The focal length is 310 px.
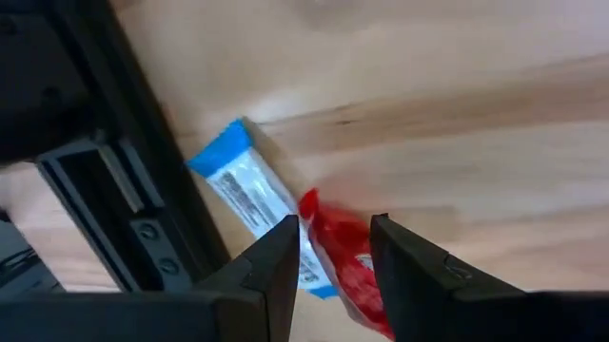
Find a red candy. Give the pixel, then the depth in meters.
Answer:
(343, 261), 0.123 meters

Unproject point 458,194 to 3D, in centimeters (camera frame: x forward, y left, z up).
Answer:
(11.5, -5.7, -0.8)

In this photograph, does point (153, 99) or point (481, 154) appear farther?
point (153, 99)

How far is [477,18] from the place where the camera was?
88mm

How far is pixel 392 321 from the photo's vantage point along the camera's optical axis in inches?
3.37

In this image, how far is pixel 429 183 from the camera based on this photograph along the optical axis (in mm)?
117

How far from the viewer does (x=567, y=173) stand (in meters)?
0.100

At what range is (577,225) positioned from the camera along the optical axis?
0.350 ft

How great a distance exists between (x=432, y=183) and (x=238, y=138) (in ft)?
0.259

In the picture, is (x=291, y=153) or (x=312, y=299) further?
(x=312, y=299)

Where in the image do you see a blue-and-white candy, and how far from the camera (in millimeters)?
[246,194], 139 millimeters

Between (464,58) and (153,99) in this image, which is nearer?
(464,58)

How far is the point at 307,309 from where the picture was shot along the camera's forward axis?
17.7 centimetres

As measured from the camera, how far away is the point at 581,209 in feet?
0.339

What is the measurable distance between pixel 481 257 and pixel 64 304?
0.135m

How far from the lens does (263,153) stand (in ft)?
0.441

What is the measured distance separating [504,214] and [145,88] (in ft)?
0.504

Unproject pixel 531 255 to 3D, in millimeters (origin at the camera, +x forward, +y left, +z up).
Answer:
(117, -86, -31)

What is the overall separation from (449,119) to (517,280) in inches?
2.99
